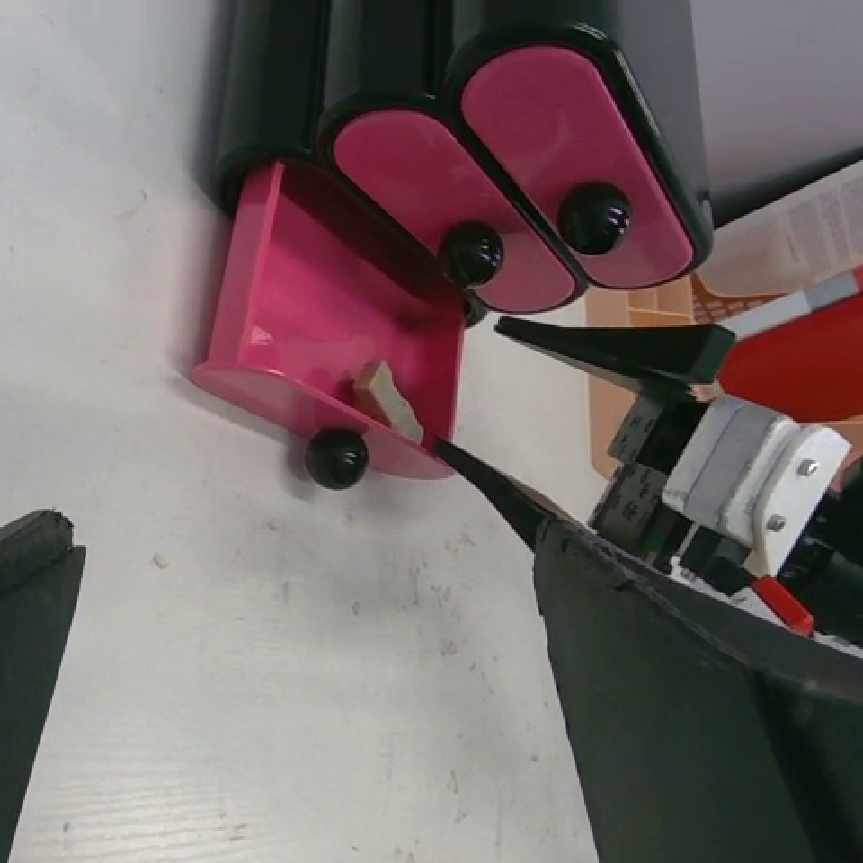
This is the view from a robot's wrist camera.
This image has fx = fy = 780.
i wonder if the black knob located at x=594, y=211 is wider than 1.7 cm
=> Yes
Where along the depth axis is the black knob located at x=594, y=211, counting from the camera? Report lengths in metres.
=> Around 0.32 m
